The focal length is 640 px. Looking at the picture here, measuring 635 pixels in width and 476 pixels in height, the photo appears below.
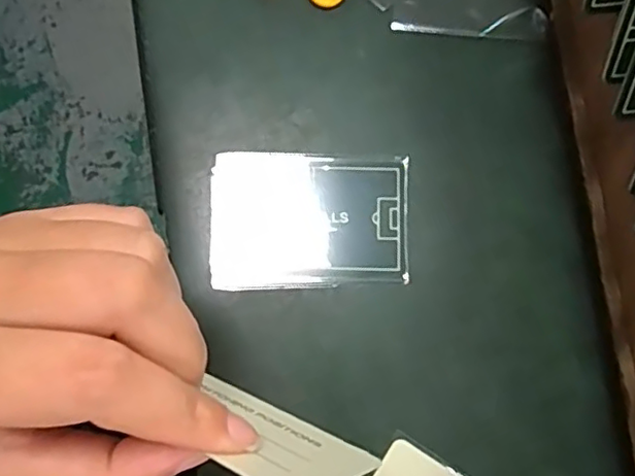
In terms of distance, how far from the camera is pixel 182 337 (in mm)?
160

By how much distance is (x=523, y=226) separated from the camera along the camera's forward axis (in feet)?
0.965

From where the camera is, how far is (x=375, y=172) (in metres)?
0.292

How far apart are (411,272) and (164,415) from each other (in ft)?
0.528

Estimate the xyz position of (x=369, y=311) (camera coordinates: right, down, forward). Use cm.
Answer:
(2.3, 3.3, 28.4)

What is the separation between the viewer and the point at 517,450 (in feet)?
0.889

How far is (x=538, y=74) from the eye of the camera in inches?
11.88

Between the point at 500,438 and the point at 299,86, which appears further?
the point at 299,86

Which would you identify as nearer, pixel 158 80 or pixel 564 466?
pixel 564 466

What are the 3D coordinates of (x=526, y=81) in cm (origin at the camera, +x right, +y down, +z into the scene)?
(9.9, -7.4, 30.2)

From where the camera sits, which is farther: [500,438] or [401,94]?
[401,94]

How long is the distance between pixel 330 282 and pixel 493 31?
5.72 inches

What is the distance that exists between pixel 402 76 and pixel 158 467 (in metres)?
0.211

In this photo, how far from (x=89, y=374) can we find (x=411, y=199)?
186 mm

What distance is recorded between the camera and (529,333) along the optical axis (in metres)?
0.285

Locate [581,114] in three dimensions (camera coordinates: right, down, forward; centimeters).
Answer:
(11.6, -5.4, 28.0)

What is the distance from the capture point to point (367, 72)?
303 mm

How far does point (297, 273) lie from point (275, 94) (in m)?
0.087

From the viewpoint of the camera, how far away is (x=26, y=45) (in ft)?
3.649

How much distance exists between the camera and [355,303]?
0.285m

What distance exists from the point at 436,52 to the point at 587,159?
8.7 centimetres
